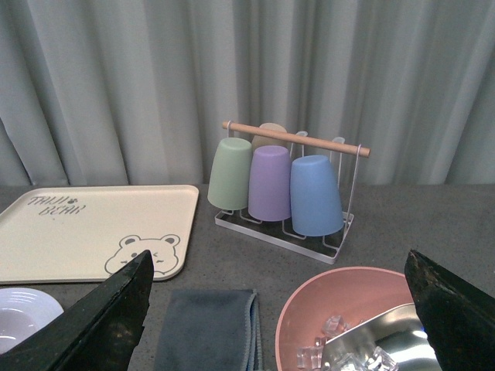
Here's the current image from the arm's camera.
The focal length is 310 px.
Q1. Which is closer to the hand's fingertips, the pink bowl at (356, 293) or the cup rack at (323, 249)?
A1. the pink bowl

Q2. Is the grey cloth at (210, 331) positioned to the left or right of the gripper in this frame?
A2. left

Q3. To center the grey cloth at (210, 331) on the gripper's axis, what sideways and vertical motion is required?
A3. left by 2.1 inches / down by 10.6 inches

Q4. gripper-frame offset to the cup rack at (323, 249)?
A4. right by 4.5 inches / down by 10.5 inches / forward by 12.3 inches

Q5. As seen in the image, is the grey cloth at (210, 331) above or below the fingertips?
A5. below

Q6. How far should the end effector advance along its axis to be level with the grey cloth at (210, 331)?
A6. 6.4 inches

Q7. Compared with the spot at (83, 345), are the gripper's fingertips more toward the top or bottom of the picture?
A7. top

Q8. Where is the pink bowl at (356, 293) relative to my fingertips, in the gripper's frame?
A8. right by 4.5 inches / down by 8.1 inches / forward by 6.5 inches

